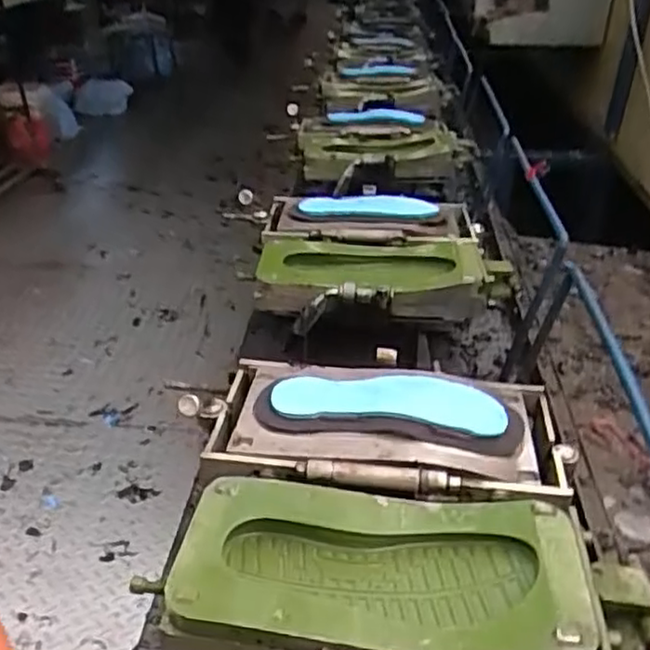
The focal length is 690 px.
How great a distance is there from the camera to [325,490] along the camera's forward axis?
675 millimetres

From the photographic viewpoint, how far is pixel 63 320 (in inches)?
103.36

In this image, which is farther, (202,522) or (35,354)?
(35,354)

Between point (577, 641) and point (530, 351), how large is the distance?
567 mm

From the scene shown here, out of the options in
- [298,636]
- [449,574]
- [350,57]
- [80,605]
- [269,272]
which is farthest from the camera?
[350,57]

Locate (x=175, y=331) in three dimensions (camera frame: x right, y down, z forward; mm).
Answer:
(-560, 25, 2581)

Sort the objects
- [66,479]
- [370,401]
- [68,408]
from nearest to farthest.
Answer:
[370,401] → [66,479] → [68,408]

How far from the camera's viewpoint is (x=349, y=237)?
47.10 inches

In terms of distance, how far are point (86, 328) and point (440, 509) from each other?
7.109 ft

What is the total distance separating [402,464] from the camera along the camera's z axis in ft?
2.29

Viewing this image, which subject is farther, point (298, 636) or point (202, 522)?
point (202, 522)

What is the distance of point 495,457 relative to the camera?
0.72 metres

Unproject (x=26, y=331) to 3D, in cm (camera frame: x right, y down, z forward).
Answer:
(-110.5, 2.4, 254.2)

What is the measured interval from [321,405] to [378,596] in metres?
0.23

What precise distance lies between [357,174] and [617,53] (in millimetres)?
1564

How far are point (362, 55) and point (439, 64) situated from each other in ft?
1.08

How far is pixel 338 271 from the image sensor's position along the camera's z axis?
1165 millimetres

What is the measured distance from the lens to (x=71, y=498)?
5.950 feet

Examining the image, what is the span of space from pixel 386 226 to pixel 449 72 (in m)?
1.05

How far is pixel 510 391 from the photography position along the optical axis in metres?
0.84

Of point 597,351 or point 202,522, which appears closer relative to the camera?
point 202,522

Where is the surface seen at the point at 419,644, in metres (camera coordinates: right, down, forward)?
(0.073, 0.248, 0.527)

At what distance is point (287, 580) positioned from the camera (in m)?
0.61
